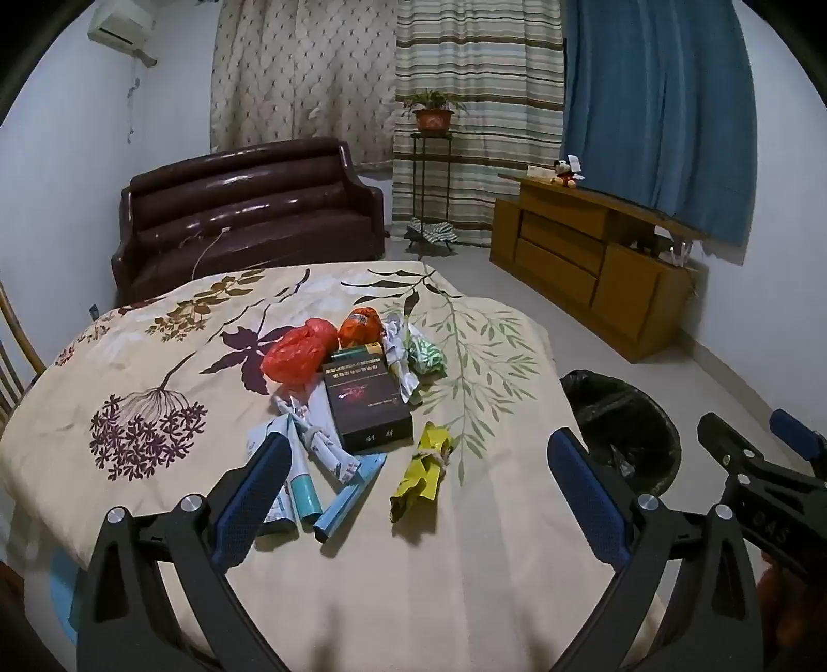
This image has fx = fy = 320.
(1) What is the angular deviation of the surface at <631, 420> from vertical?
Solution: Approx. 21 deg
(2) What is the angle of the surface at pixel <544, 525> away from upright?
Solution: Approx. 90 deg
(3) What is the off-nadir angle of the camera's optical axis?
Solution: Approx. 57 deg
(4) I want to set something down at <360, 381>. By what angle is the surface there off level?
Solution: Approx. 1 deg
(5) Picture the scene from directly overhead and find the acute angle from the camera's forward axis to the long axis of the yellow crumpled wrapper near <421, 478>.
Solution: Approx. 19 deg
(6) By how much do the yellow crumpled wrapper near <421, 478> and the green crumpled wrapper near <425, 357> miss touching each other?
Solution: Approx. 6.6 centimetres
